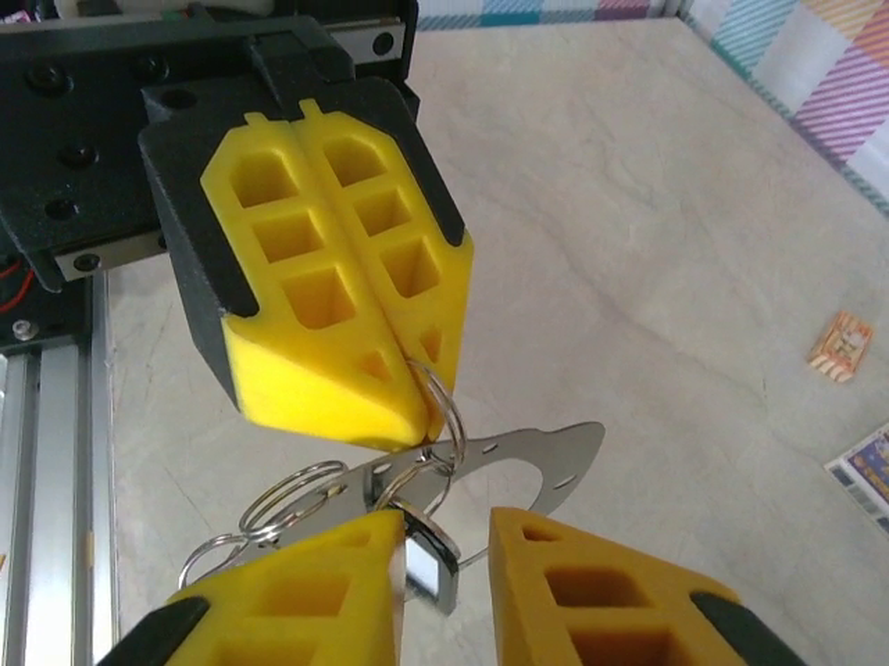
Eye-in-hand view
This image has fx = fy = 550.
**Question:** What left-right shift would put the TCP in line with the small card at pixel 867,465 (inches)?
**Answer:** right 11.2 in

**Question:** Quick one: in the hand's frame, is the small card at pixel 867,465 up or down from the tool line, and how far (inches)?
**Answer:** down 6.5 in

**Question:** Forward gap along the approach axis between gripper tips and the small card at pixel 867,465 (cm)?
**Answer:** 21.9 cm

